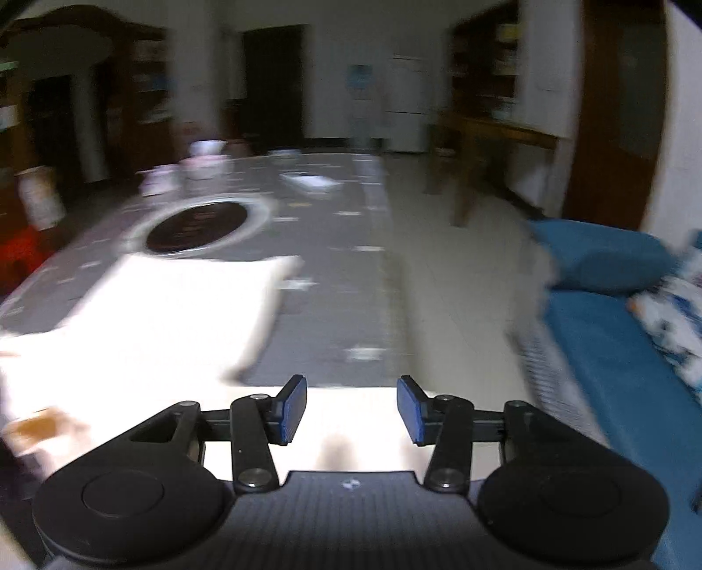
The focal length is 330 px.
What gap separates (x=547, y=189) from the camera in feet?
6.648

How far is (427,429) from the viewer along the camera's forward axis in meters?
0.093

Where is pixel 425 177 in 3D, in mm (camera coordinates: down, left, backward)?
(-1341, -792, -3209)

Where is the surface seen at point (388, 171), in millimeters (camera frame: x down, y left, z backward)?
(-1470, -416, -3387)

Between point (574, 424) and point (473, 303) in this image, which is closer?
point (574, 424)

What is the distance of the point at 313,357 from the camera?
28.9 centimetres

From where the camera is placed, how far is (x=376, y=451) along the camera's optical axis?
0.207 m

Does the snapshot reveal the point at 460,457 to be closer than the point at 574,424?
Yes

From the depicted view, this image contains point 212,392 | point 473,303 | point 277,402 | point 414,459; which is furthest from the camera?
point 473,303

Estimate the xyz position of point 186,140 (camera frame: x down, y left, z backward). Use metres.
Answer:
(-2.166, 2.167, -3.517)

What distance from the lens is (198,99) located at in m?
3.246

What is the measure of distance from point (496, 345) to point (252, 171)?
1.107m

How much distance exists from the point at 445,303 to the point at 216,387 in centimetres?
134.9

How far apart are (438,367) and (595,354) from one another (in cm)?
58.7

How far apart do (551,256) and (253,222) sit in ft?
2.884

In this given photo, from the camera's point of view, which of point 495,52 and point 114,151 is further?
point 114,151

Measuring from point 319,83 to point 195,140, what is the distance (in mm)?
1928

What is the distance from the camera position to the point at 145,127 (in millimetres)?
2923

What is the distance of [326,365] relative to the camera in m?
0.280

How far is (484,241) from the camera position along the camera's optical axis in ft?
6.600

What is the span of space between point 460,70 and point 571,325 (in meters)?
4.117

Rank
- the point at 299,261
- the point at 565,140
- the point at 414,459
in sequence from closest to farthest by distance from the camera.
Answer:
the point at 414,459 → the point at 299,261 → the point at 565,140

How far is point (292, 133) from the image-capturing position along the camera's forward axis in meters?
4.332
